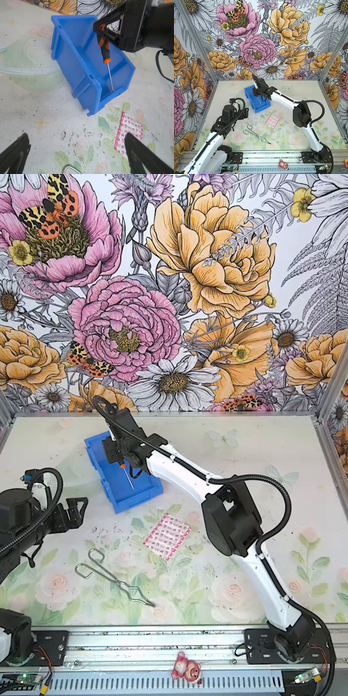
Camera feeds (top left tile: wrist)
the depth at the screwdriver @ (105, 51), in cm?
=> Roughly 22.4 cm from the viewpoint.
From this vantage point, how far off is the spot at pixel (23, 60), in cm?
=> Close to 26.3 cm.
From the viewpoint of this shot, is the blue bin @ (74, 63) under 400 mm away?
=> Yes
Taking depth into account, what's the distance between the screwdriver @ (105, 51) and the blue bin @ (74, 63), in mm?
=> About 75 mm.
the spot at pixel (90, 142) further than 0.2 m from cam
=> Yes
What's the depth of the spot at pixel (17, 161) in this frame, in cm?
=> Somewhere near 7.7 cm.
